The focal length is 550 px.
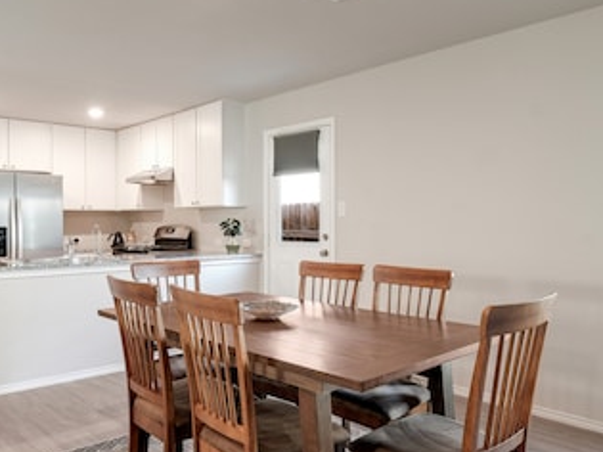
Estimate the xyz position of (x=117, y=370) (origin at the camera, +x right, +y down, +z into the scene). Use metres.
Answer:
(-1.50, 1.17, 4.35)

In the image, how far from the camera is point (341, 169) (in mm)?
4591

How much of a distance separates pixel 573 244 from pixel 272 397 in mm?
1948

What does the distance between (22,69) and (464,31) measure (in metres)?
3.22

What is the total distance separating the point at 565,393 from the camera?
336 centimetres

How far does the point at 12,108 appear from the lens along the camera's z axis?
213 inches

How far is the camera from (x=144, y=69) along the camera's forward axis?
166 inches

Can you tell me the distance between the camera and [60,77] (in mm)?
4350

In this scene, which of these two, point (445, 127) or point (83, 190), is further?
point (83, 190)

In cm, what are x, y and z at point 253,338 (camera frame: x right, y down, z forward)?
(-20, 45, 218)

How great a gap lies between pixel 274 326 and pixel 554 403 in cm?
201

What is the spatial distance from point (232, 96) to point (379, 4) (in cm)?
242

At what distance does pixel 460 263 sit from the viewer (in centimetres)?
382

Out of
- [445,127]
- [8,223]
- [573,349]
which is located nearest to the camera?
[573,349]

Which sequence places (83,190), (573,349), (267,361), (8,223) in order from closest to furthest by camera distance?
(267,361)
(573,349)
(8,223)
(83,190)

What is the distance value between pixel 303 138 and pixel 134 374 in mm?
3051

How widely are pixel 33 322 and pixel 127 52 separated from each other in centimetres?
207

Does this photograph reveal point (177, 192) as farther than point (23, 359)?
Yes

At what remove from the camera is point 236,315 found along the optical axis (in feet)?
5.70

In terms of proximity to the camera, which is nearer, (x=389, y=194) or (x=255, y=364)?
(x=255, y=364)

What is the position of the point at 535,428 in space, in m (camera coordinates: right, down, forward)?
(1.36, 1.19, 3.31)

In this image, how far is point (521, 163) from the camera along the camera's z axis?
3520mm

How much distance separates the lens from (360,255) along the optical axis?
446 cm
